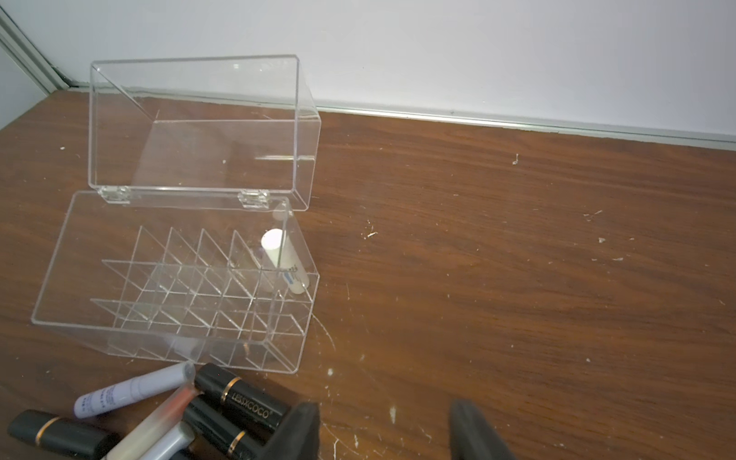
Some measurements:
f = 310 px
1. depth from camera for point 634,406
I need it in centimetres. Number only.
22.3
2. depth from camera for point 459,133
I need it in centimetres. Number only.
42.6
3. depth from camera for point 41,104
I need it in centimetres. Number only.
57.3
